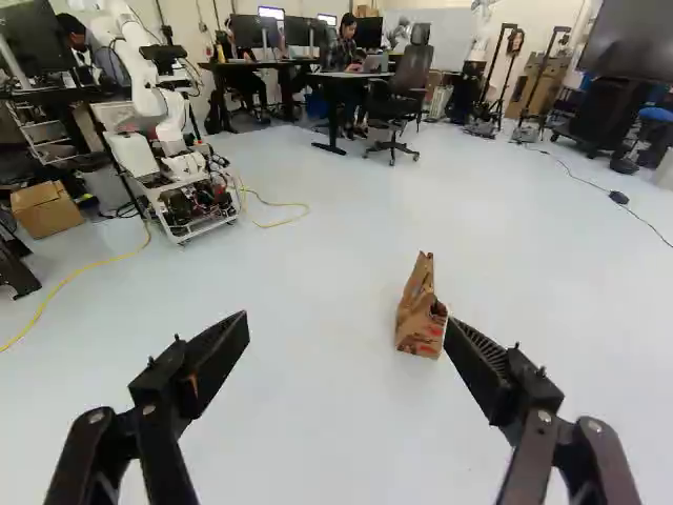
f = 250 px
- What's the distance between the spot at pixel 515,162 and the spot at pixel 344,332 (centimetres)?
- The distance is about 316.6 centimetres.
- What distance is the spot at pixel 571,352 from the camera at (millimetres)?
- Its depth is about 1081 millimetres.
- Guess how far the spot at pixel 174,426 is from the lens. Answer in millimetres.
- Roughly 100 millimetres.
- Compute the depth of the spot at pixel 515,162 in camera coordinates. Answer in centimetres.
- Around 299.9 centimetres.
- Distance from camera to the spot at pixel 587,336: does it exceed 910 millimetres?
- yes
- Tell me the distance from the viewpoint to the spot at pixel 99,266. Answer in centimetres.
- Roughly 141.3 centimetres from the viewpoint.
